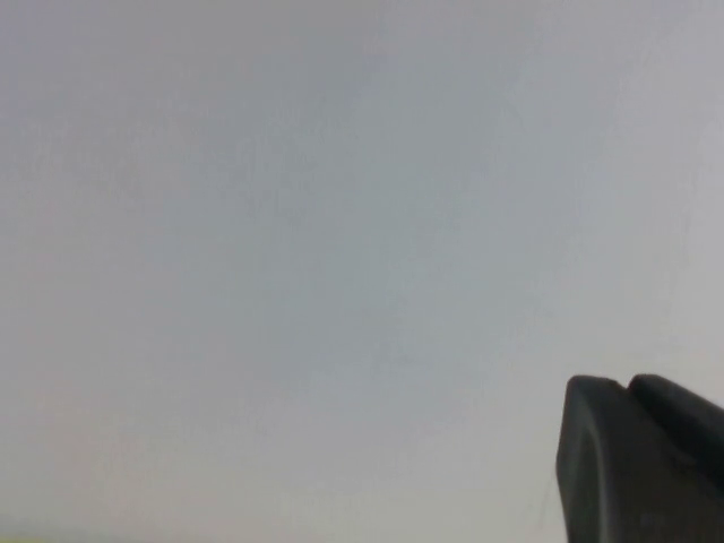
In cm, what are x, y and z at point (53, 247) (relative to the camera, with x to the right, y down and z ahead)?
(-27.2, -3.1, 62.5)

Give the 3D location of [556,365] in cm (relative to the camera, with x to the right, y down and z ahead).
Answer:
(20.5, 8.6, 70.1)

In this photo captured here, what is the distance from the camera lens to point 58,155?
0.598 metres

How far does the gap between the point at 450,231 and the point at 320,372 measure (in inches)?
7.47

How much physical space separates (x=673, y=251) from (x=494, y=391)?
217mm

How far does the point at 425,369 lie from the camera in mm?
694

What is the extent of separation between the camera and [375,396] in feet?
2.279

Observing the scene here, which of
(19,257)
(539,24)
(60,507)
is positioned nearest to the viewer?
(539,24)

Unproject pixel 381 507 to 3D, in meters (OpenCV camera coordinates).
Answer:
(0.028, 0.238, 0.723)

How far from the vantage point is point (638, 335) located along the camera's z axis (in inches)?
26.33

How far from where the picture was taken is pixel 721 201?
613 millimetres

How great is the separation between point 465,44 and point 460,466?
420mm

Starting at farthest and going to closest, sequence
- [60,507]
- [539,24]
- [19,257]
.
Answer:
[60,507] → [19,257] → [539,24]

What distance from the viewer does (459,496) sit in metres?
0.730

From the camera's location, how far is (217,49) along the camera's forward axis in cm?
58.1

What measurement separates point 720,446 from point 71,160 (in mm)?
602

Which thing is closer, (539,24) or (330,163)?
(539,24)

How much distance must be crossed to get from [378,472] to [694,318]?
34.3cm

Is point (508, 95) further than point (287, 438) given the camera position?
No

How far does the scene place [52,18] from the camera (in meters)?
0.565

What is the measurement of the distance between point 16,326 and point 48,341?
0.031 metres

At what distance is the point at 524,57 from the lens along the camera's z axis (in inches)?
22.54

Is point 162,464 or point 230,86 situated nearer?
point 230,86
